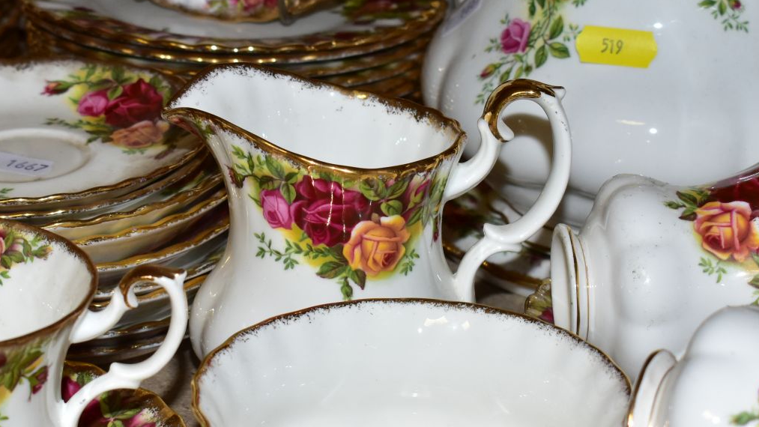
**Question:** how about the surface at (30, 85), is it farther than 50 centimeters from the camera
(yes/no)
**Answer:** yes

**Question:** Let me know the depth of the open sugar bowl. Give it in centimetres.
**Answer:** 59.7 centimeters

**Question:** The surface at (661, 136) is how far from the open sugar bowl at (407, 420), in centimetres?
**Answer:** 11.6 centimeters

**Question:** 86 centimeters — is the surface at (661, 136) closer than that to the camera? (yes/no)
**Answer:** yes

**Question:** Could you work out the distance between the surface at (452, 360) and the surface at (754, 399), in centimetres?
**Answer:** 10.6 centimeters

